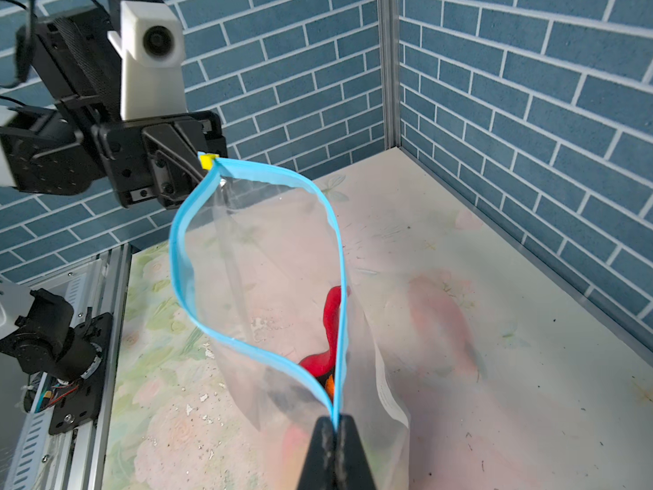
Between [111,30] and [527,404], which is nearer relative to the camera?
[111,30]

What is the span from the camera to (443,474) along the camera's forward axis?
1.076 feet

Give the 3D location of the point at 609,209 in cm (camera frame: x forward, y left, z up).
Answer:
(38.0, -36.3, 4.3)

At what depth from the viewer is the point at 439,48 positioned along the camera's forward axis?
57.1 cm

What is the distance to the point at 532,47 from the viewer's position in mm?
407

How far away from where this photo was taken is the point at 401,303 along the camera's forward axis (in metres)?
0.486

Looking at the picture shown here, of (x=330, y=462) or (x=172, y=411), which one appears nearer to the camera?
(x=330, y=462)

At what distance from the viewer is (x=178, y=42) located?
0.698ft

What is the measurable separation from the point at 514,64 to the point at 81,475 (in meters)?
0.817

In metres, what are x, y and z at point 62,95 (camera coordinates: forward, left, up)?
(0.255, 0.215, 0.113)

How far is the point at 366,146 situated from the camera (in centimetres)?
84.0

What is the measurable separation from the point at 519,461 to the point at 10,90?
0.900 meters

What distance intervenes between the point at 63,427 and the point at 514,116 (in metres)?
0.821

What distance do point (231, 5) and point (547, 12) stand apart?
0.497 meters

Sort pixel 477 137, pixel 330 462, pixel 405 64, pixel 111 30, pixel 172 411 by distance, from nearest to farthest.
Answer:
pixel 330 462, pixel 111 30, pixel 172 411, pixel 477 137, pixel 405 64

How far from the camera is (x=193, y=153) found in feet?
0.754

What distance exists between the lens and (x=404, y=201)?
65.2 centimetres
